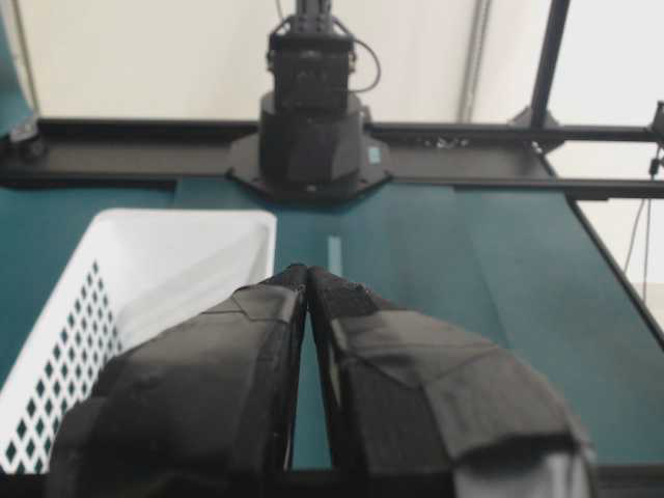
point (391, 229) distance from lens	73 centimetres
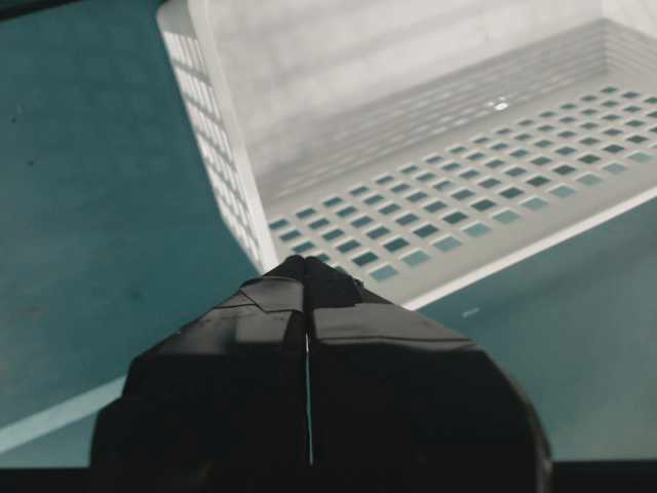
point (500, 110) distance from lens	39 centimetres
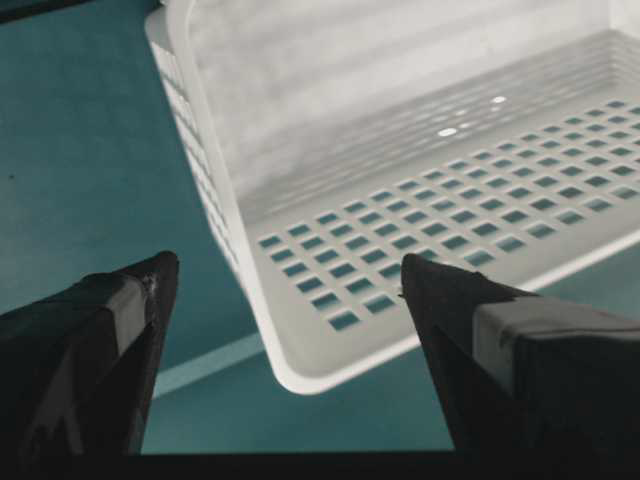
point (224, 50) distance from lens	30 centimetres
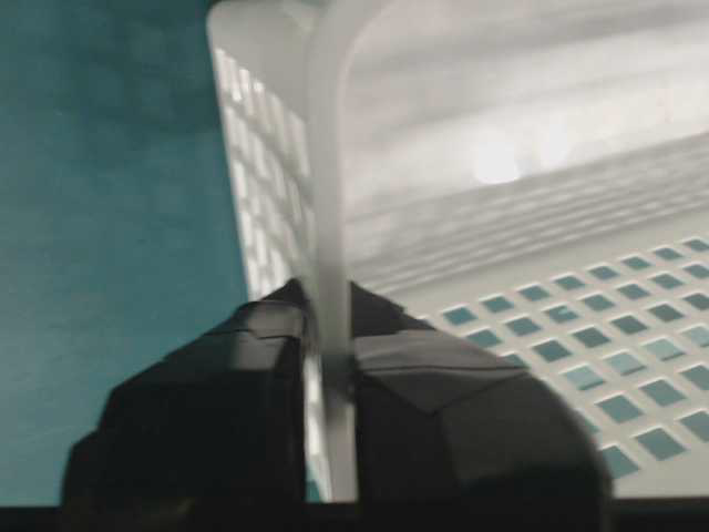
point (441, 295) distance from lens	26 centimetres
